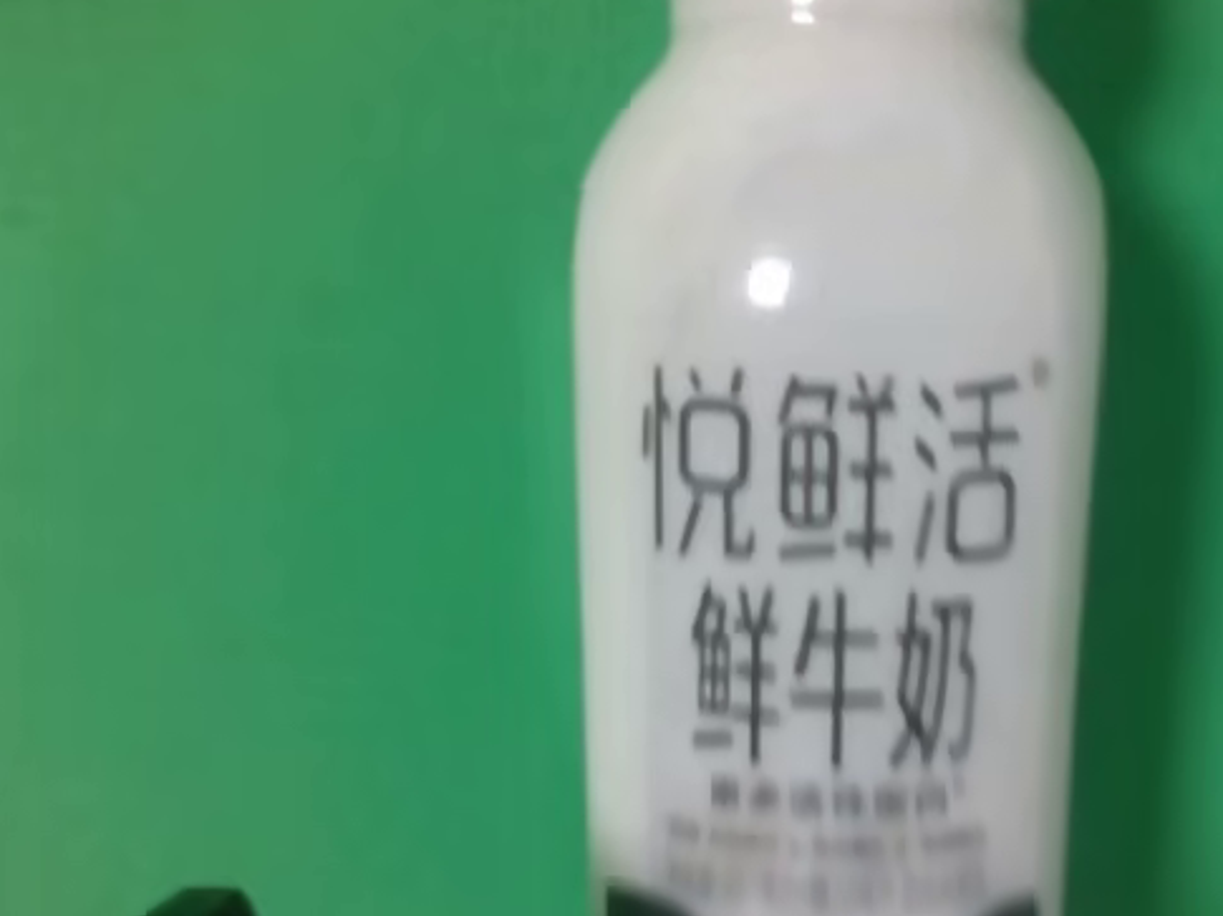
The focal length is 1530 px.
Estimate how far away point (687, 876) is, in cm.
16.0
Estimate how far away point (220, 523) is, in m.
0.204
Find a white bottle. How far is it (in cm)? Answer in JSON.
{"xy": [838, 299], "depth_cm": 14.6}
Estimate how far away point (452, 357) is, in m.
0.202
